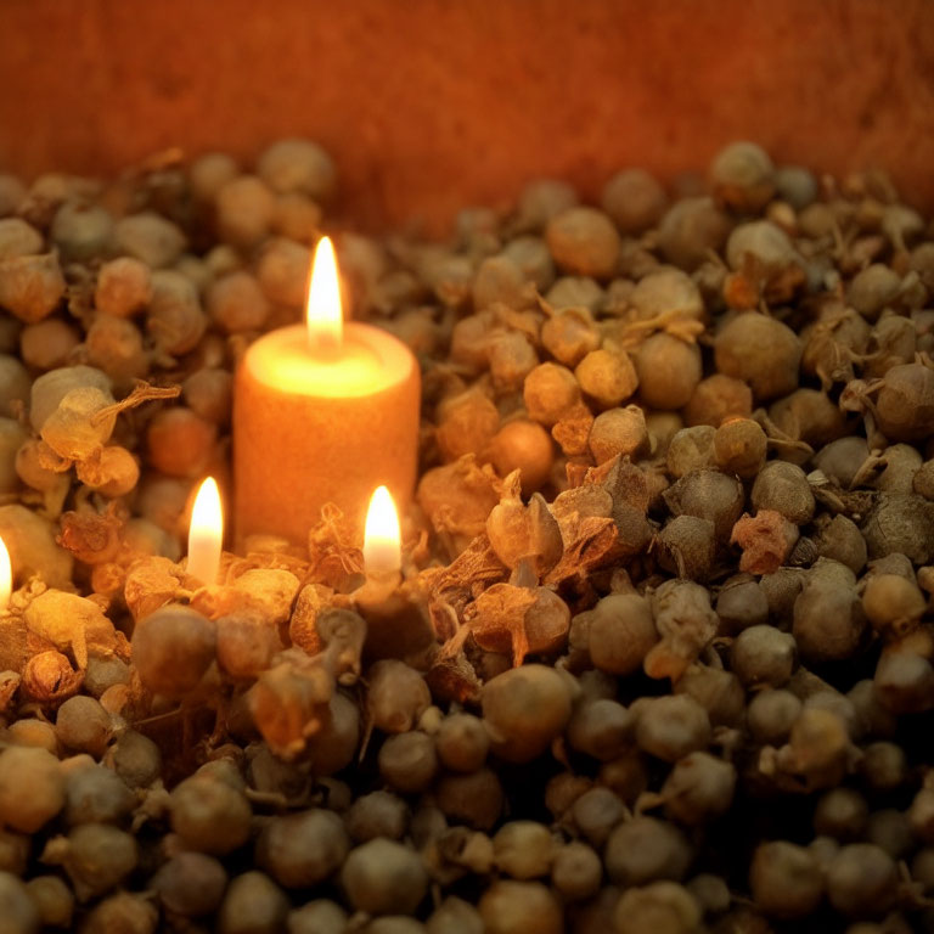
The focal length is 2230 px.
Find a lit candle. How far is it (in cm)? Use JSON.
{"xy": [321, 417], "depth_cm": 49.6}
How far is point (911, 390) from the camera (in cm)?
48.6
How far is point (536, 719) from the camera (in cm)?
42.9
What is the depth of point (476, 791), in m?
0.434
